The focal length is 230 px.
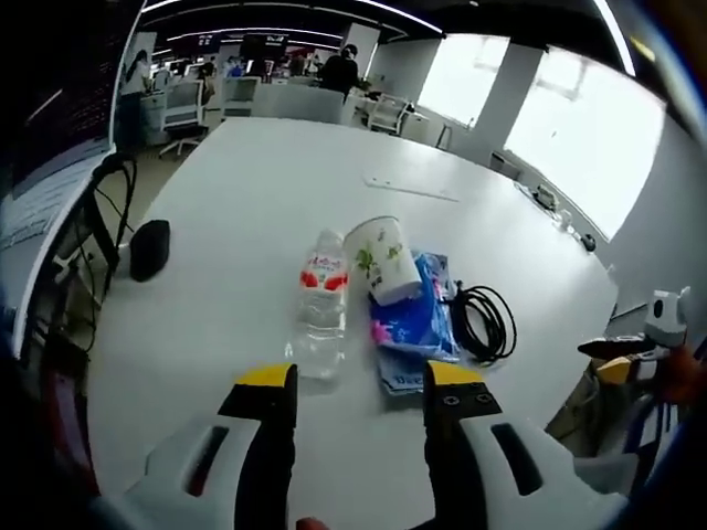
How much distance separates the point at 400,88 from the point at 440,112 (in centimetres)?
132.9

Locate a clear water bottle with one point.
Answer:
[322,298]

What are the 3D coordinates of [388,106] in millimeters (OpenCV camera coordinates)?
(405, -2289, 2840)

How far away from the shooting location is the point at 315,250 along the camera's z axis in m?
0.229

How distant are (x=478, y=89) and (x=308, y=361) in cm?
408.7

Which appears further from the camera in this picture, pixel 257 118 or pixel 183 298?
pixel 257 118

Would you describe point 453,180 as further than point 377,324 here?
Yes

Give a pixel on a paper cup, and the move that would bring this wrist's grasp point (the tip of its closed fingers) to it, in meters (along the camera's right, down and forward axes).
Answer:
(381, 258), offset (0.023, -0.055, 0.107)

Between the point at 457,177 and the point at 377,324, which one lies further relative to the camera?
the point at 457,177

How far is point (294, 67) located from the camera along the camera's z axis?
93.16 inches

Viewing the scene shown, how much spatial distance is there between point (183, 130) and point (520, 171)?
389.0 centimetres

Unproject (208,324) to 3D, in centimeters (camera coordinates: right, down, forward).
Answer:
(-15.5, 6.2, 19.6)

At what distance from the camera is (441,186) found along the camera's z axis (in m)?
0.660

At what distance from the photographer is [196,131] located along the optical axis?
1843mm

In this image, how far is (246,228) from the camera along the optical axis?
1.012 feet

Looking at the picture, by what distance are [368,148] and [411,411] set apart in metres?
0.765

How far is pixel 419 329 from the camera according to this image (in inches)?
8.91

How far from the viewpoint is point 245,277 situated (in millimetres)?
250

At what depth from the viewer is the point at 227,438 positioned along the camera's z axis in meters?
0.048

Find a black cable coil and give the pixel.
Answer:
(483, 322)
